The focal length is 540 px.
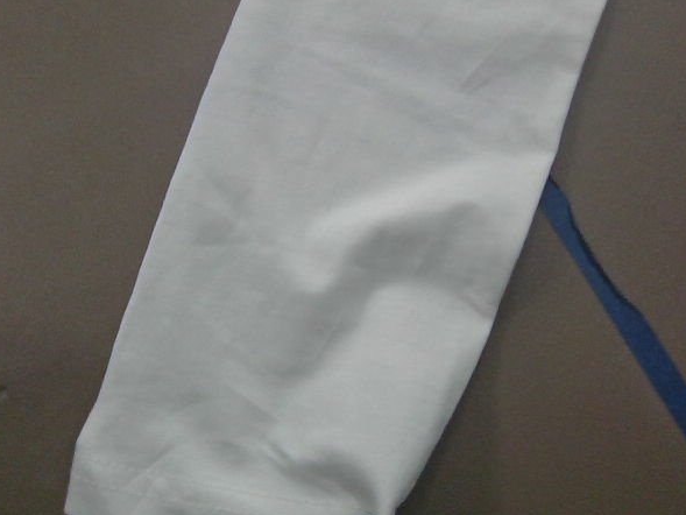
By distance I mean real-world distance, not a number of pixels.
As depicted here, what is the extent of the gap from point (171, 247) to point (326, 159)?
0.067 m

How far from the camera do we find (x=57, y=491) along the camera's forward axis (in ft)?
0.598

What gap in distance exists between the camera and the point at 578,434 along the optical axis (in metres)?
0.184

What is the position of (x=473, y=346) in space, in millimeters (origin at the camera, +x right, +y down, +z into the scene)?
(45, 31, 188)

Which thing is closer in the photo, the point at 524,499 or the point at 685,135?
the point at 524,499

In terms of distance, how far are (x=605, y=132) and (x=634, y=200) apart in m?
0.029

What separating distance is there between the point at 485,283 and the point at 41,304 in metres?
0.161

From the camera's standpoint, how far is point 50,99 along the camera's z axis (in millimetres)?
217

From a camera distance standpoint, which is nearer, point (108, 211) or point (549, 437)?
point (549, 437)

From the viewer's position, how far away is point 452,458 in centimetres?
18.3

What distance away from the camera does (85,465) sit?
0.183 meters

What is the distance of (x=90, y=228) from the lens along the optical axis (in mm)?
203

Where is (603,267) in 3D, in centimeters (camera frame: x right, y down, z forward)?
(9.5, 0.4, 19.6)

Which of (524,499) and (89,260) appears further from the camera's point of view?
(89,260)

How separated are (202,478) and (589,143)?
7.33 inches

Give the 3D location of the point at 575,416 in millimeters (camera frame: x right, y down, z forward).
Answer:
(80, 54, 185)

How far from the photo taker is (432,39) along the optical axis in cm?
21.4

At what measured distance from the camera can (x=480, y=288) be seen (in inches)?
7.60

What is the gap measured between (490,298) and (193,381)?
108 millimetres

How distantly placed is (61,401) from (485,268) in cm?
15.6

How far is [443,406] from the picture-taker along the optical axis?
184mm
